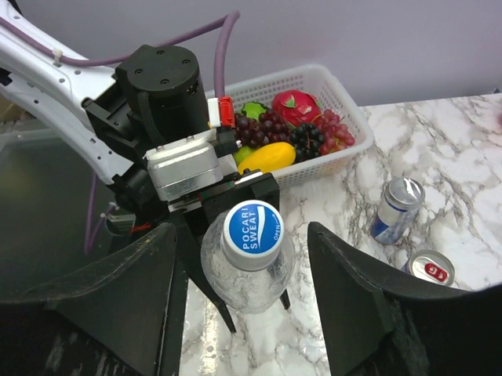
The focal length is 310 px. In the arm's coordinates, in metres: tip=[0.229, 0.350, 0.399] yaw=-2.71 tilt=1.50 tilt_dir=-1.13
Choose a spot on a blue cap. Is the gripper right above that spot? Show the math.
Blue cap: at (252, 225)
Going straight down, the gripper lands at: (240, 230)
Gap right in the picture ~ 0.007 m
Gap up in the picture ~ -0.002 m
Picture right, in the arm's axes = (cos(yaw), sin(yaw)) = (cos(-2.71), sin(-2.71)) = (-0.908, -0.418)
Picture up, in the arm's axes = (-sin(yaw), cos(yaw)) = (0.418, -0.908)
Move = gap right * picture right + gap up * picture up = 0.007 * (-0.908, -0.418) + (-0.002) * (0.418, -0.908) = (-0.007, -0.001) m
New position = tip + move = (0.229, 0.350) + (-0.007, -0.001) = (0.222, 0.349) m
Distance to move = sqrt((-0.007)**2 + (-0.001)**2) = 0.007 m
Lined up (within 0.02 m)? 0.007 < 0.02, so yes
